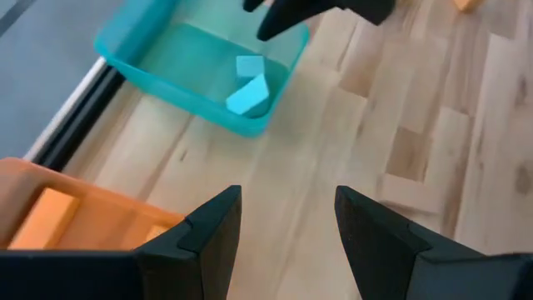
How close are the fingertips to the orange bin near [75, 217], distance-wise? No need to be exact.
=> The orange bin near [75, 217] is 0.26 m away.
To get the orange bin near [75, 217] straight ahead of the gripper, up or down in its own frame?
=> The gripper should go down.
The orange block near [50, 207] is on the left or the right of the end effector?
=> From what I can see, left.
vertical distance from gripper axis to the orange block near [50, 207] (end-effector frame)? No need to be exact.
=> Jog 0.08 m down.
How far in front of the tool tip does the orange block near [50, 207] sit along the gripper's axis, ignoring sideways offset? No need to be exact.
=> The orange block near [50, 207] is 0.12 m ahead.
